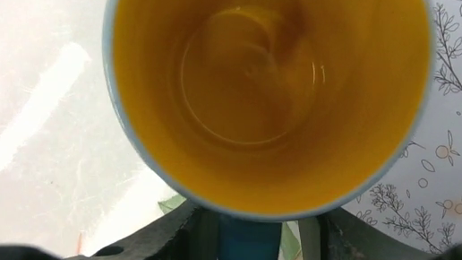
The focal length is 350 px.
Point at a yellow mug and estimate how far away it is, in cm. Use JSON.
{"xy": [267, 47], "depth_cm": 14.0}
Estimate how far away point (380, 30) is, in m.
0.092
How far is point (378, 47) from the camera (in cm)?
9.4
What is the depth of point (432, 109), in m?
0.213
